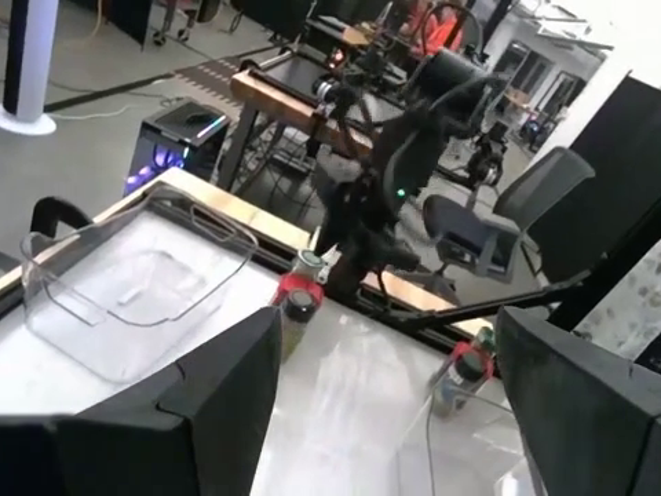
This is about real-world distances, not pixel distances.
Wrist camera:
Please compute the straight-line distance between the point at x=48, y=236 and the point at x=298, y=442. about 0.454 metres
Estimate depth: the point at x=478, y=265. about 2.150 metres
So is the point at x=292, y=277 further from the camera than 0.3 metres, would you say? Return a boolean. true
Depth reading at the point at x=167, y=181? about 0.859 metres
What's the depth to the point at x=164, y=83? about 3.572 metres
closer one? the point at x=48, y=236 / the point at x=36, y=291 the point at x=36, y=291
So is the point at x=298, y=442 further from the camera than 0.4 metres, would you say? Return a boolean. true
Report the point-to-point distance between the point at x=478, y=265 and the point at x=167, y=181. about 1.667 metres
